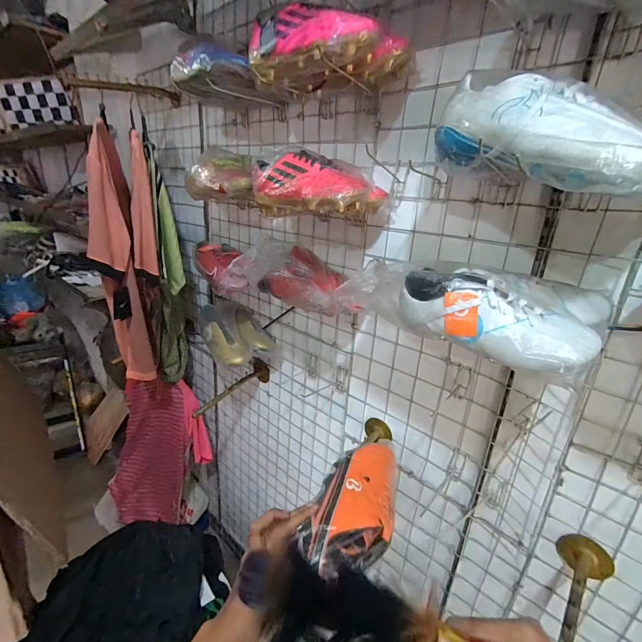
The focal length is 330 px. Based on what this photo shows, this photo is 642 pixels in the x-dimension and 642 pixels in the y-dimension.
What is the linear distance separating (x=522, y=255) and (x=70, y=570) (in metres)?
1.113

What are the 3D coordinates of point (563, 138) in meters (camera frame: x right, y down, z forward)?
(0.228, -0.171, 0.313)

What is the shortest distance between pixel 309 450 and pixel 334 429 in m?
0.153

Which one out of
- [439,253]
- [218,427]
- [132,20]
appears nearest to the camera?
[439,253]

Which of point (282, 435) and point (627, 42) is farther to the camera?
point (282, 435)

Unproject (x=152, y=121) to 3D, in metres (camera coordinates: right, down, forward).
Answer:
(-0.589, -0.699, 1.169)

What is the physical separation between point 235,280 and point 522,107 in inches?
24.84

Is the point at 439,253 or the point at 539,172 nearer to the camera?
the point at 539,172

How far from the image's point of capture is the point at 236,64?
0.594 meters

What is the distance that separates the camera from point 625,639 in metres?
0.552

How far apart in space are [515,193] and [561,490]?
0.499 meters

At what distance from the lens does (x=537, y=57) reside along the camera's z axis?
46.2cm

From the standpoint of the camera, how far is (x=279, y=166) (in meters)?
0.603

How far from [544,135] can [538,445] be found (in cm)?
49.1

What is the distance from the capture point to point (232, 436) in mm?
1274

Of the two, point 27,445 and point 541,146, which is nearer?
point 541,146

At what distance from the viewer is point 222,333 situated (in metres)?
0.910

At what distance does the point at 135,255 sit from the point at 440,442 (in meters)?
0.886

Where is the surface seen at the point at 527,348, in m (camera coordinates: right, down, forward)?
(0.233, 0.031, 0.377)

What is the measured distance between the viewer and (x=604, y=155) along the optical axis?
282mm

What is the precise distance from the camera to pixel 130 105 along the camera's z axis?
971mm

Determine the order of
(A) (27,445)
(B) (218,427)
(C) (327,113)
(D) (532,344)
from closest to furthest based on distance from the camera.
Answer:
(D) (532,344) → (C) (327,113) → (A) (27,445) → (B) (218,427)

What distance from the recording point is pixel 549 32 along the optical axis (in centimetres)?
44.7
